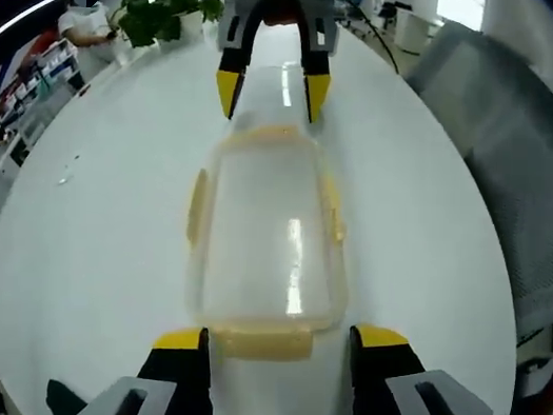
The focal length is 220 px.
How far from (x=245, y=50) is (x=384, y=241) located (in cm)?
20.1

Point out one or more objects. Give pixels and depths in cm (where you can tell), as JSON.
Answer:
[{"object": "grey mesh chair", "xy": [528, 161]}, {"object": "clear plastic food container", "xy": [267, 230]}, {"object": "white table", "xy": [96, 235], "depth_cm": 18.2}, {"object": "potted green plant", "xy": [164, 12]}]

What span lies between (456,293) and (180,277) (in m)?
0.222

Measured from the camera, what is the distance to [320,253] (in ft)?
0.515

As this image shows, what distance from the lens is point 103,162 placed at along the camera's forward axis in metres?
0.248

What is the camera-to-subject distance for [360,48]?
40.4cm

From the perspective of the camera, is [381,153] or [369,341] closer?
[369,341]

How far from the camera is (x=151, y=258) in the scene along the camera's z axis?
16.4 cm

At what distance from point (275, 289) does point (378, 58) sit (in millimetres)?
498

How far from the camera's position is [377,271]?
14.6 cm

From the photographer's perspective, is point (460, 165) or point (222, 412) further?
point (460, 165)

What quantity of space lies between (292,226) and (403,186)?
113mm

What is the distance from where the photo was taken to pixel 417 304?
0.420 ft

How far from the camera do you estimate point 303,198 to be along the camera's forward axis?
0.183m

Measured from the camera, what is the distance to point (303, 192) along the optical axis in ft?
0.612

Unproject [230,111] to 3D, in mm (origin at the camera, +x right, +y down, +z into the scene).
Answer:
(-43, -91, 194)

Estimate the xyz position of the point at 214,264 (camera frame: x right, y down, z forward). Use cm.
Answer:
(-4.6, 4.2, 15.7)

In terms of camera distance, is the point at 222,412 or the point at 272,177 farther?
the point at 272,177
